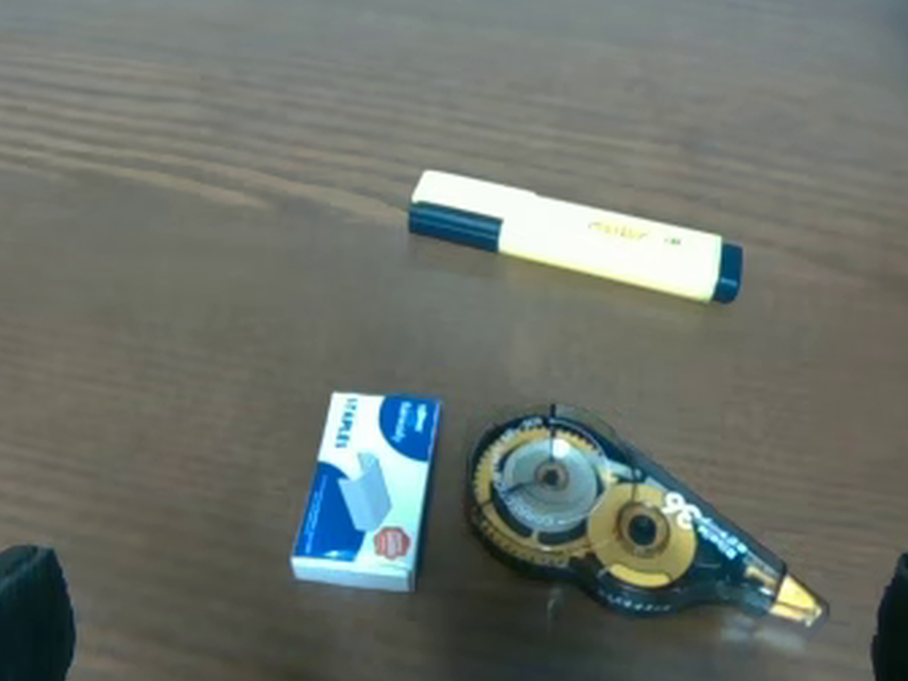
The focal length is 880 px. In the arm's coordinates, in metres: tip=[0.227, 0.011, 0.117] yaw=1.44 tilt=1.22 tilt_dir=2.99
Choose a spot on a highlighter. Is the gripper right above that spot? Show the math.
Highlighter: at (470, 212)
Going straight down, the gripper lands: below the image
Gap right in the image ≈ 0.009 m
Gap up in the image ≈ 0.191 m
Image right, in the arm's axes = (cos(yaw), sin(yaw)) = (cos(1.44), sin(1.44)) = (0.130, 0.991)
Image up, in the arm's axes = (-sin(yaw), cos(yaw)) = (-0.991, 0.130)
Move = gap right × image right + gap up × image up = 0.009 × (0.130, 0.991) + 0.191 × (-0.991, 0.130) = (-0.188, 0.034) m
Goal = tip + move = (0.227, 0.011) + (-0.188, 0.034) = (0.039, 0.045) m
Length of the move = √((-0.188)² + 0.034²) = 0.191 m
Lined up (within 0.02 m)? 0.191 ≥ 0.02, so no
